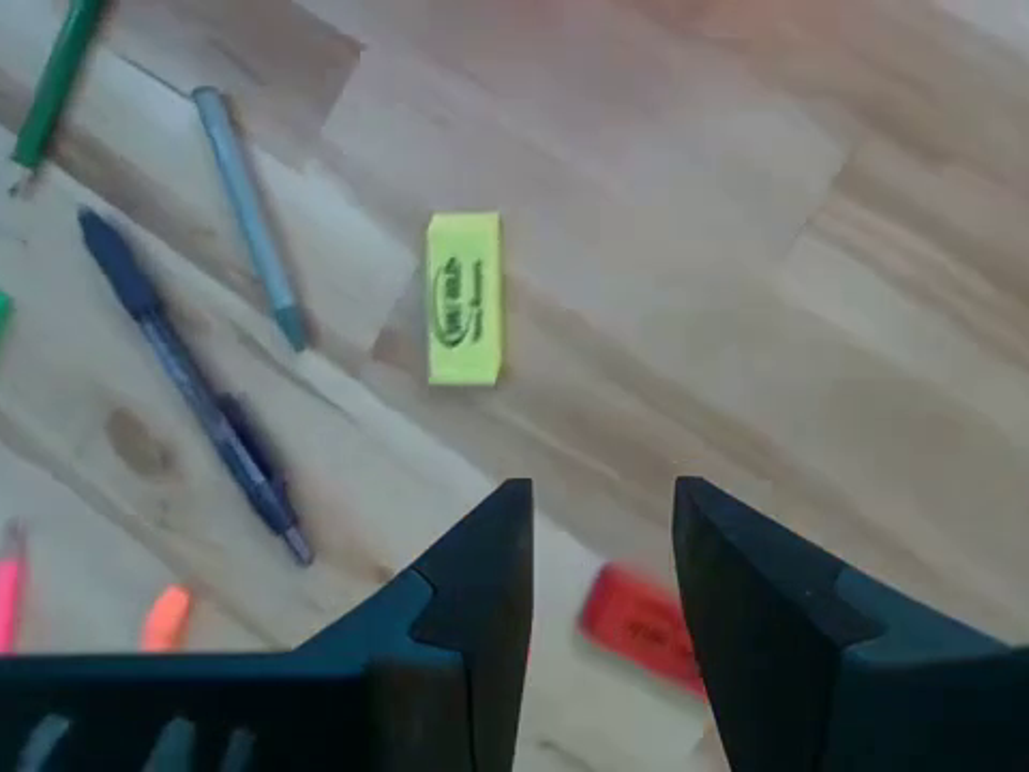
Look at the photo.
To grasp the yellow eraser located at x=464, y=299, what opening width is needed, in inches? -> about 0.9in
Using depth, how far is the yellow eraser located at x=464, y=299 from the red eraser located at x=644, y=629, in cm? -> about 10.6cm
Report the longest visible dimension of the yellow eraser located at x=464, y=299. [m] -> about 0.050m
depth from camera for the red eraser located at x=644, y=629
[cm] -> about 19.4cm
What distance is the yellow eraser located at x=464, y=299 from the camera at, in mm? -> about 200mm
